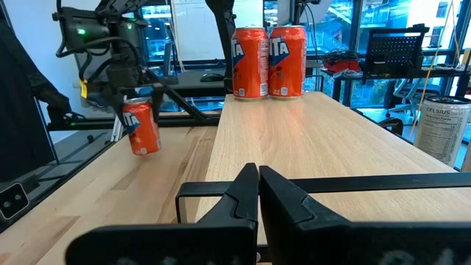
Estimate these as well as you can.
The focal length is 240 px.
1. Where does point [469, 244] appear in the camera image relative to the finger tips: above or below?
Point [469, 244] appears below the finger tips in the camera image.
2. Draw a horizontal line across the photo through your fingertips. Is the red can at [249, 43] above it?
Yes.
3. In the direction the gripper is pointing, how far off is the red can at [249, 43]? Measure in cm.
32.1 cm ahead.
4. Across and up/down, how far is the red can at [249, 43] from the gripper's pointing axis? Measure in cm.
Move the gripper 0.4 cm to the right and 5.6 cm up.
